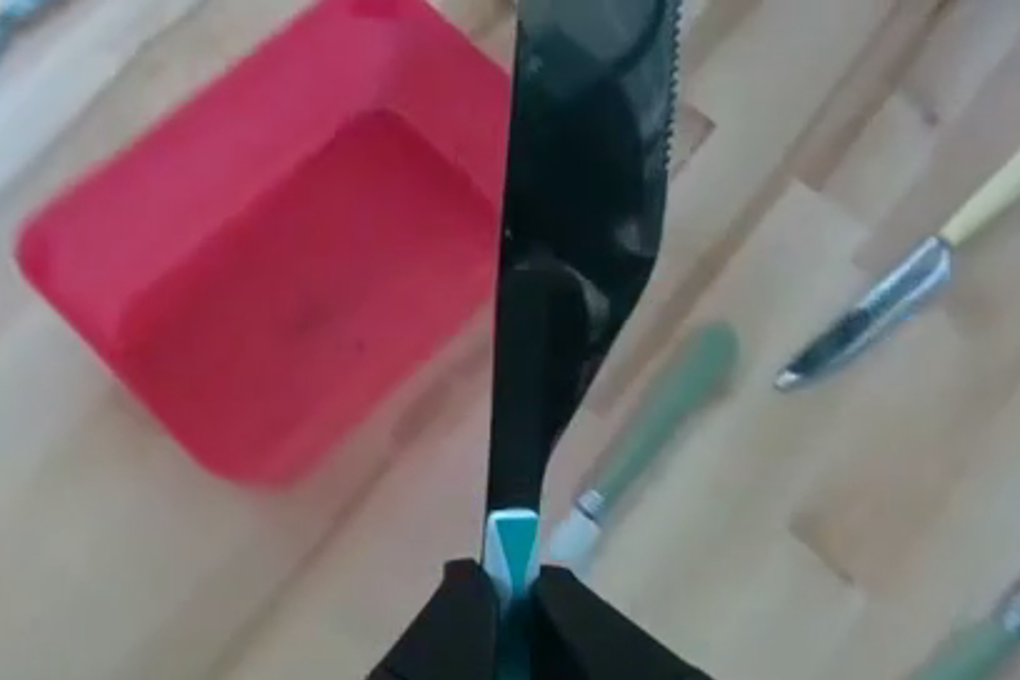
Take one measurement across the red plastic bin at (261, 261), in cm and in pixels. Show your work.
True size ≈ 19.6 cm
Edges: (128, 383), (482, 56)
Size in the image = √((482 − 128)² + (383 − 56)²) = 482 px
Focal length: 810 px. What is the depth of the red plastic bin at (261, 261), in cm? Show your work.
Distance = focal length × true size / size in the image = 810 × 19.6 / 482 = 32.9 cm
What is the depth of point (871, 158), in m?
0.382
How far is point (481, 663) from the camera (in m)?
0.075
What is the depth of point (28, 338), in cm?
34.2
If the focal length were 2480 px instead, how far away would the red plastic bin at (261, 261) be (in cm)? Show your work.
Distance = focal length × true size / size in the image = 2480 × 19.6 / 482 = 100.8 cm
